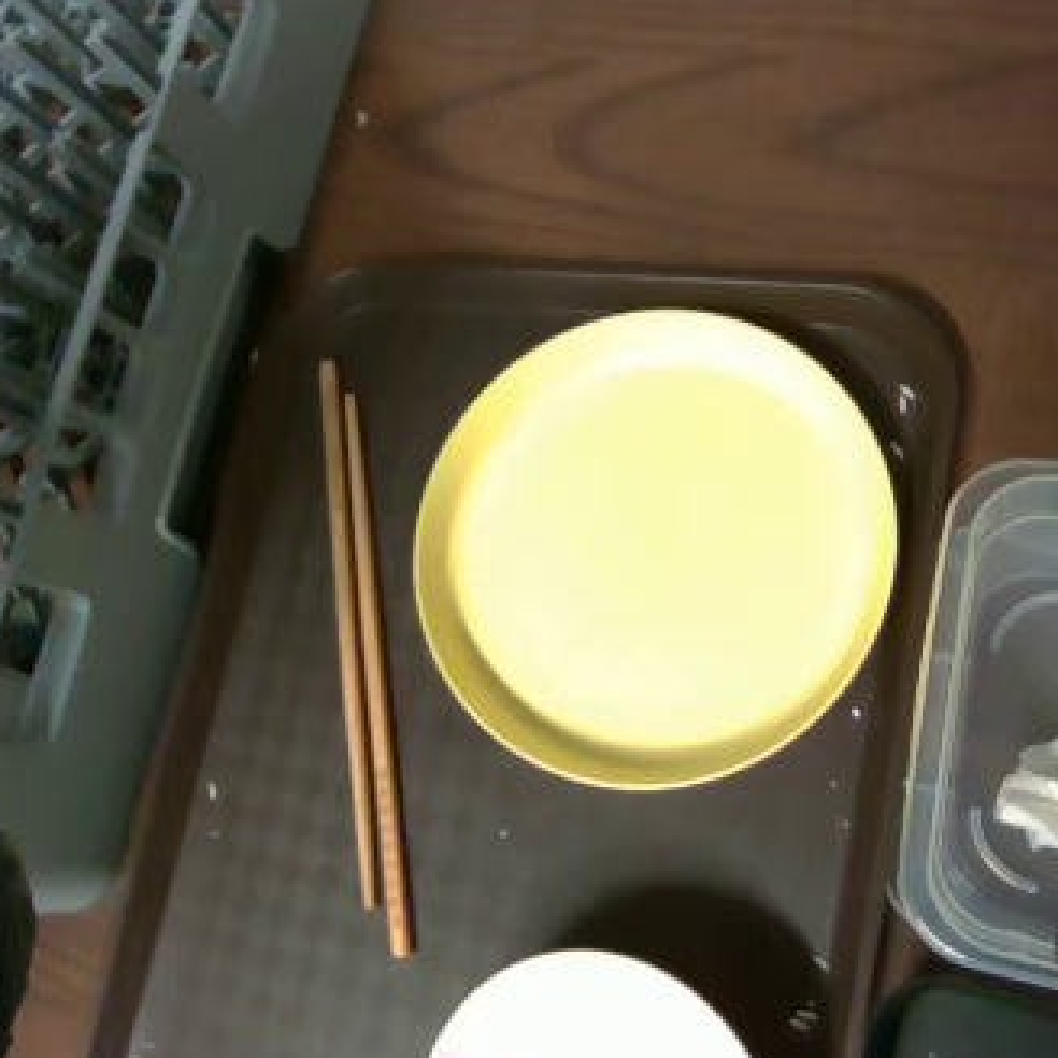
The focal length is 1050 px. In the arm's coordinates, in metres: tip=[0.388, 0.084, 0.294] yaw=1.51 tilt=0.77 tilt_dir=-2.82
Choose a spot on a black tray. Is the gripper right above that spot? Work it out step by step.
Black tray: at (266, 1020)
Spot straight below the gripper: (828, 863)
Offset right in the image ≈ -0.225 m
Offset up in the image ≈ -0.063 m
Image right, in the arm's axes = (cos(yaw), sin(yaw)) = (cos(1.51), sin(1.51)) = (0.061, 0.998)
Image up, in the arm's axes = (-sin(yaw), cos(yaw)) = (-0.998, 0.061)
Move = offset right × image right + offset up × image up = -0.225 × (0.061, 0.998) + (-0.063) × (-0.998, 0.061) = (0.049, -0.228) m
Target = tip + move = (0.388, 0.084) + (0.049, -0.228) = (0.437, -0.144) m
Distance to move = √(0.049² + (-0.228)²) = 0.233 m
Lined up (within 0.02 m)? 0.233 ≥ 0.02, so no
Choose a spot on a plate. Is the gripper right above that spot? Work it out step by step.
Plate: at (653, 546)
Spot straight below the gripper: (828, 863)
Offset right in the image ≈ -0.058 m
Offset up in the image ≈ 0.120 m
Image right, in the arm's axes = (cos(yaw), sin(yaw)) = (cos(1.51), sin(1.51)) = (0.061, 0.998)
Image up, in the arm's axes = (-sin(yaw), cos(yaw)) = (-0.998, 0.061)
Move = offset right × image right + offset up × image up = -0.058 × (0.061, 0.998) + 0.120 × (-0.998, 0.061) = (-0.123, -0.051) m
Target = tip + move = (0.388, 0.084) + (-0.123, -0.051) = (0.265, 0.033) m
Distance to move = √((-0.123)² + (-0.051)²) = 0.133 m
Lined up (within 0.02 m)? 0.133 ≥ 0.02, so no
